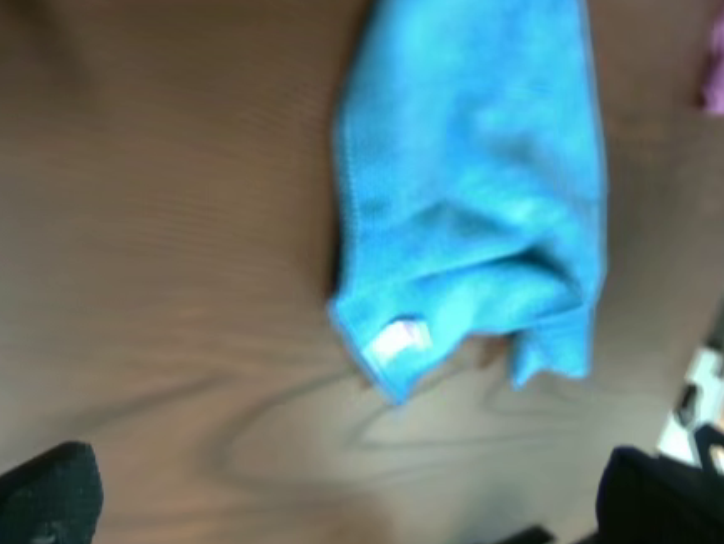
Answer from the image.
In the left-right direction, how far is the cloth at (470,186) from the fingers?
69 mm right

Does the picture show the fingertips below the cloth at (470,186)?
yes

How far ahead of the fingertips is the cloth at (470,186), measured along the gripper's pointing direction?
217 mm

